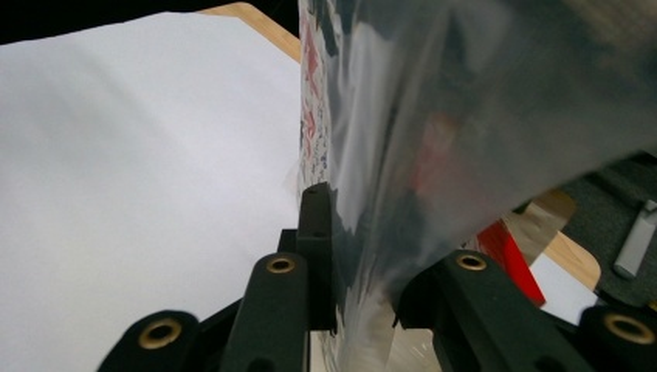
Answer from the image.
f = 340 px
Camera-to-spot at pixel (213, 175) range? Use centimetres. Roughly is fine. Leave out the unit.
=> 40
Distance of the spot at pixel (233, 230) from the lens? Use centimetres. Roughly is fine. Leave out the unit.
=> 36
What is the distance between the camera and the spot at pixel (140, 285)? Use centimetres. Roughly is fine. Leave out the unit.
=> 31
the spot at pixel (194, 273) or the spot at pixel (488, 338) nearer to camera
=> spot at pixel (488, 338)
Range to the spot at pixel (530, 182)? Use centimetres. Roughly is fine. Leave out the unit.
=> 6
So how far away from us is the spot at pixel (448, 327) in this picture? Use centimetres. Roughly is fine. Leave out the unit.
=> 7
